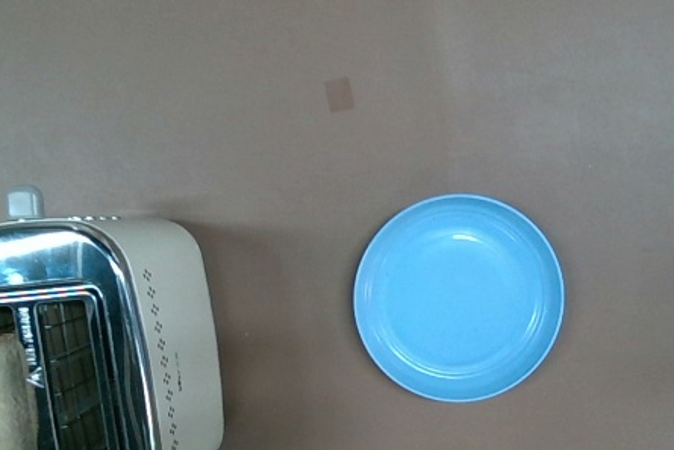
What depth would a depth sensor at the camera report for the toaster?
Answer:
0.400m
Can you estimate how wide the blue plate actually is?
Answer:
0.199m
